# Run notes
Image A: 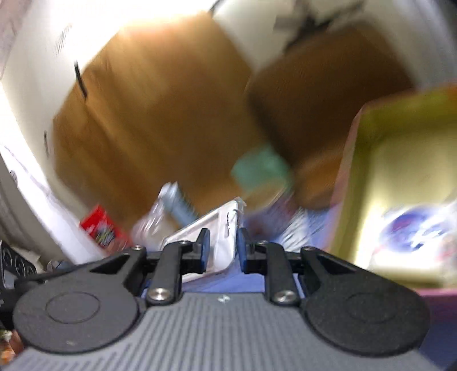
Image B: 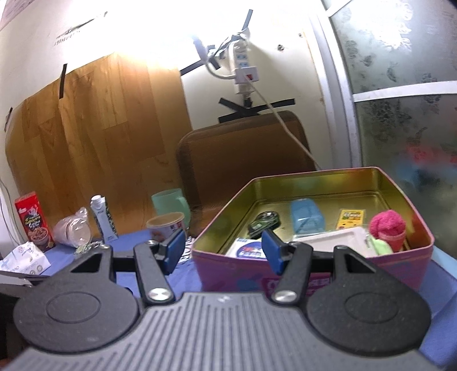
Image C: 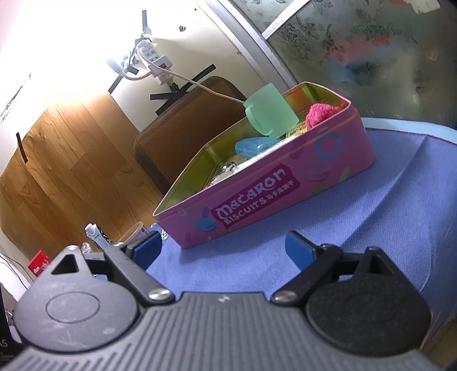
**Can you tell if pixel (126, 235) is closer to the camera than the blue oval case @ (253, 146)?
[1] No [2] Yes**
[1] No

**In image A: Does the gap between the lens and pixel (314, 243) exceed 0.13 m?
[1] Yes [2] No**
[1] Yes

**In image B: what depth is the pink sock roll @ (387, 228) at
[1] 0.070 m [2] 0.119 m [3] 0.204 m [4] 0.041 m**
[3] 0.204 m

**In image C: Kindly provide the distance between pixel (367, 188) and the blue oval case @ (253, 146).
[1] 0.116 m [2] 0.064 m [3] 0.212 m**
[3] 0.212 m

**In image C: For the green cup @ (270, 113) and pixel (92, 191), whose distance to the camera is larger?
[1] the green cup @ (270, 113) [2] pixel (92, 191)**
[2] pixel (92, 191)

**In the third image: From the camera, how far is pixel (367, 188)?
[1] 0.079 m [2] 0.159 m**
[2] 0.159 m

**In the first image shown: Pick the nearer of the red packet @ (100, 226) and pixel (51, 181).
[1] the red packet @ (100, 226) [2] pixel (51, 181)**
[1] the red packet @ (100, 226)

